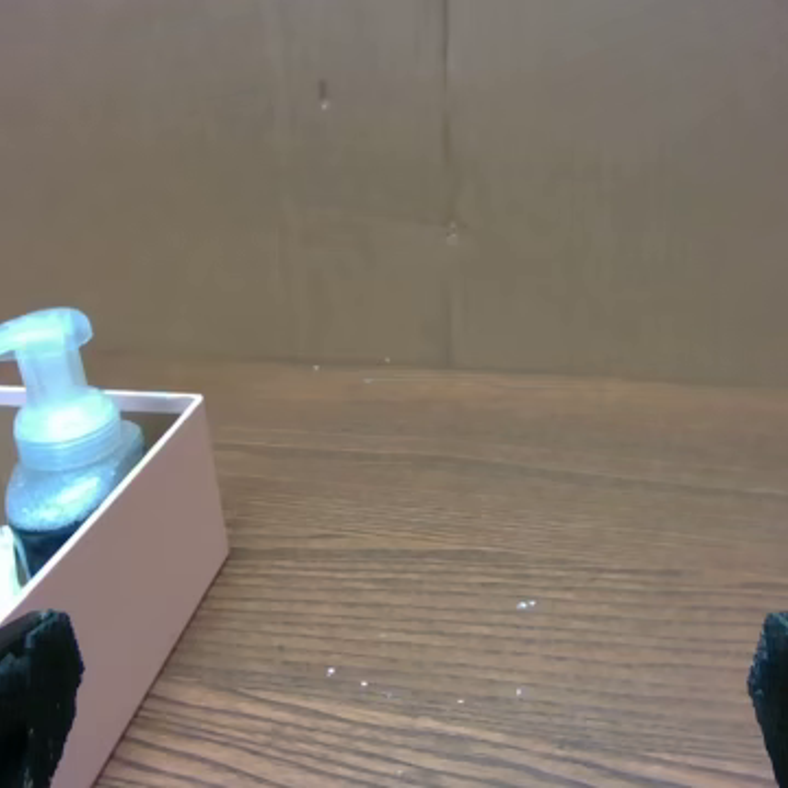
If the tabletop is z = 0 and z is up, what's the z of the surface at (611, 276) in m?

Approx. 0.090m.

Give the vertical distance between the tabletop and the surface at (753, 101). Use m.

Approx. 0.223m.

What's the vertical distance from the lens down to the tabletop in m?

Approx. 0.260m.

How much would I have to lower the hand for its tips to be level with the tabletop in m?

Approx. 0.188m.

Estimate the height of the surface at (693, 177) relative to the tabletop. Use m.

Approx. 0.169m.

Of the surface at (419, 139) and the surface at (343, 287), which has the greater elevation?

The surface at (419, 139).

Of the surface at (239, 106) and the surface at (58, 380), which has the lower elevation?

The surface at (58, 380).

